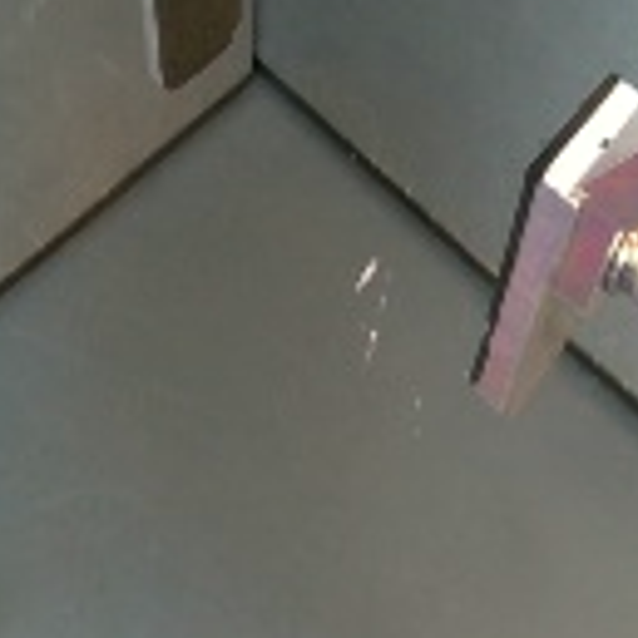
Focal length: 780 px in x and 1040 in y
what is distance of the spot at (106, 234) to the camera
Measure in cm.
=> 38.9 centimeters
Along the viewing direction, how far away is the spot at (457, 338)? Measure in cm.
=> 36.5 centimeters
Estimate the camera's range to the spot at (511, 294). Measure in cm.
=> 12.5 centimeters
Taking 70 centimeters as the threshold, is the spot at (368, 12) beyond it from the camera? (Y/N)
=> N
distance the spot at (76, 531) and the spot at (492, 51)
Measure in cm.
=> 24.7 centimeters
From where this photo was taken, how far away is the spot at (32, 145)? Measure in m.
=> 0.369 meters
